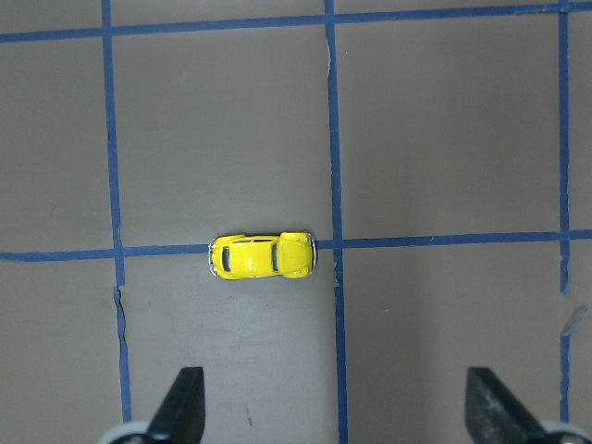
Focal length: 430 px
With respect to the gripper tips, the lateral displacement of the yellow beetle car at (239, 256) is 7 centimetres to the left.
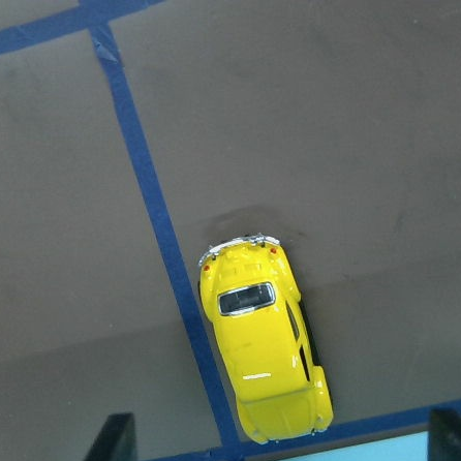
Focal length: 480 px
With respect to the gripper tips, the lateral displacement of the yellow beetle car at (248, 289) is 1 centimetre to the left.
